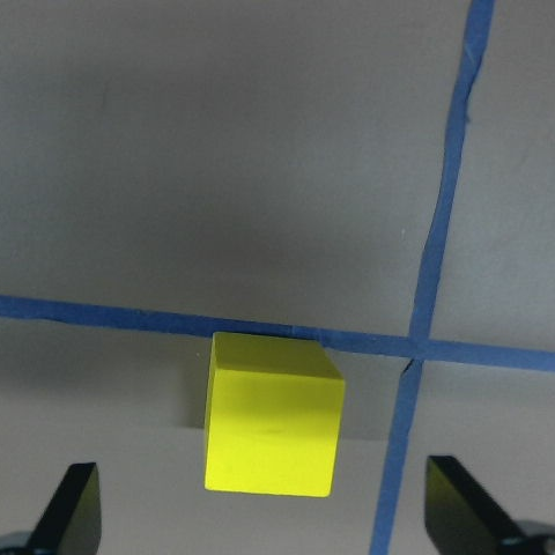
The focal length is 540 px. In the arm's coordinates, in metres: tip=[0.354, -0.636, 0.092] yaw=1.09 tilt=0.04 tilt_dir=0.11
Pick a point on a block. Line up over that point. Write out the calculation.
Block: pixel (276, 390)
Going straight down, the gripper lands at: (248, 416)
Gap right in the image ≈ 0.011 m
Gap up in the image ≈ 0.010 m
Image right, in the arm's axes = (cos(yaw), sin(yaw)) = (cos(1.09), sin(1.09)) = (0.462, 0.887)
Image up, in the arm's axes = (-sin(yaw), cos(yaw)) = (-0.887, 0.462)
Move = gap right × image right + gap up × image up = 0.011 × (0.462, 0.887) + 0.010 × (-0.887, 0.462) = (-0.004, 0.014) m
New position = tip + move = (0.354, -0.636) + (-0.004, 0.014) = (0.350, -0.622) m
Length of the move = √((-0.004)² + 0.014²) = 0.015 m
Lined up to begin with (within 0.02 m)? 0.015 < 0.02, so yes
